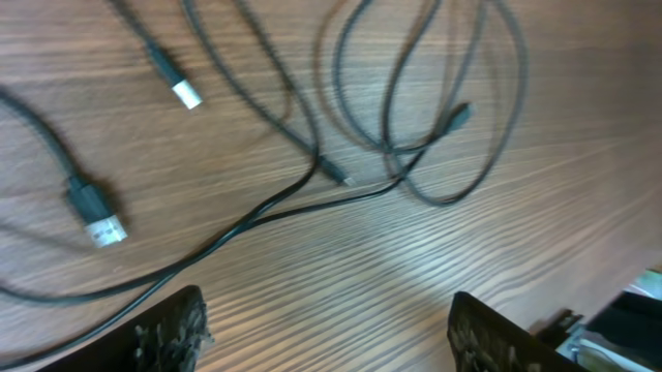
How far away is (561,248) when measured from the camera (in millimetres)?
416

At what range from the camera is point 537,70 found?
320 mm

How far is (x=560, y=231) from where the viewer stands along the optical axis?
1.331ft

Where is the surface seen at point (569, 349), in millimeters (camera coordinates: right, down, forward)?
(302, 207, 421)

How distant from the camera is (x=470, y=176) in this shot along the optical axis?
29.5 centimetres

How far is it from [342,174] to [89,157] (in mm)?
138

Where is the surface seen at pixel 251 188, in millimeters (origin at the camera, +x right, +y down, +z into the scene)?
(-46, 1, 193)

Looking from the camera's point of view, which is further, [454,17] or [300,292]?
[454,17]

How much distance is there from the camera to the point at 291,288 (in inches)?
8.67

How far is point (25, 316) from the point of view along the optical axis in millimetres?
149

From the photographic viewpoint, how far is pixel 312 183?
0.214 metres

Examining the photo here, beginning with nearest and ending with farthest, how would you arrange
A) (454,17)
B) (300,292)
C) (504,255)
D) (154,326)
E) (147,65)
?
(154,326)
(147,65)
(300,292)
(454,17)
(504,255)

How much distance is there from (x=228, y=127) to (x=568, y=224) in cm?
42.8

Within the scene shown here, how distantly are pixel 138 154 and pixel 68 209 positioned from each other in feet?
0.124

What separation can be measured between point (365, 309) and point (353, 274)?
0.035 m

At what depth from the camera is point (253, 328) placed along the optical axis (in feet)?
0.692

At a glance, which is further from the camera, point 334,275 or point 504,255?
point 504,255

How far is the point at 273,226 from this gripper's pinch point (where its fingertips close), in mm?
115

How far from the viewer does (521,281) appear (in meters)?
0.378

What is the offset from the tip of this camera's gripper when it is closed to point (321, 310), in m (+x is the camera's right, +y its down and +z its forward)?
(-0.006, 0.054, 0.141)

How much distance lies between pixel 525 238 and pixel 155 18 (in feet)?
1.269

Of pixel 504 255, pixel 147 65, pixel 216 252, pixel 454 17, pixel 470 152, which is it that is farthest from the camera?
pixel 504 255

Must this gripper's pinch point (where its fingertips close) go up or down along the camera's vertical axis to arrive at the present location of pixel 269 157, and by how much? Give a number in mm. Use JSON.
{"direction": "up", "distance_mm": 51}

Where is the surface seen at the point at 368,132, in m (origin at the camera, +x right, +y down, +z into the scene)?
(0.025, -0.037, 0.229)

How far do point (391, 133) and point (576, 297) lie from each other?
1.404 ft

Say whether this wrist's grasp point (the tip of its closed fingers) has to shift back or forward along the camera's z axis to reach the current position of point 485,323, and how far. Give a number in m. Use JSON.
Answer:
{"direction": "back", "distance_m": 0.018}
